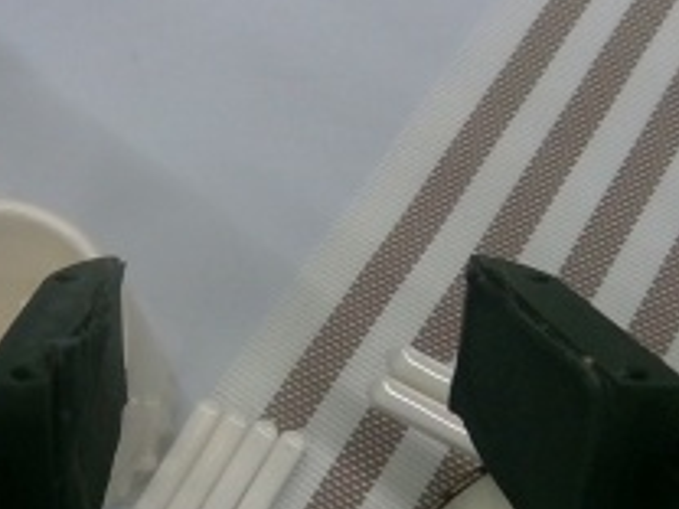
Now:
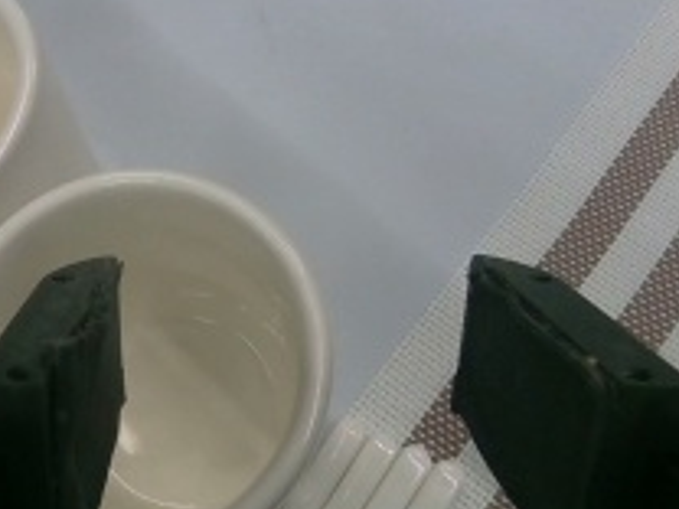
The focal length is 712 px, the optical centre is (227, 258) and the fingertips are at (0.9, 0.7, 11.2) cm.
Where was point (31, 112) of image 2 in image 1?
out of view
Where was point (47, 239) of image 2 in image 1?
out of view
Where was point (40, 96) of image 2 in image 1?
out of view
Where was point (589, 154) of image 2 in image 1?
[425, 148]
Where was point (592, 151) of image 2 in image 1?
[427, 144]
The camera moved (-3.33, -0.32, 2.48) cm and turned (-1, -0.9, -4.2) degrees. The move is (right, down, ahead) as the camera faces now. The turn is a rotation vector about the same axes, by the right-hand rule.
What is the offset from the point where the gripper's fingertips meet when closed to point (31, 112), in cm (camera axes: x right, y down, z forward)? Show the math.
Match in image 1: out of view, so can't triangulate
Depth by eye ≈ 12.6 cm
Right of the camera = (x - centre x) × depth / focal length = (31 - 227) × 12.6 / 712 = -3.5 cm
Down from the camera = (y - centre y) × depth / focal length = (112 - 258) × 12.6 / 712 = -2.6 cm
From the fingertips = (right, down, depth) - fingertips = (-3.5, -2.6, 12.6) - (0.9, 0.7, 11.2) = (-4.4, -3.3, 1.4) cm
Is that point where the fingertips would close? no
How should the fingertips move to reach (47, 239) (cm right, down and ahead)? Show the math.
Match in image 1: out of view, so can't triangulate
Depth by eye ≈ 12.2 cm
Right of the camera = (x - centre x) × depth / focal length = (47 - 227) × 12.2 / 712 = -3.1 cm
Down from the camera = (y - centre y) × depth / focal length = (239 - 258) × 12.2 / 712 = -0.3 cm
From the fingertips = (right, down, depth) - fingertips = (-3.1, -0.3, 12.2) - (0.9, 0.7, 11.2) = (-4.0, -1.0, 1.0) cm
Is that point where the fingertips would close? maybe
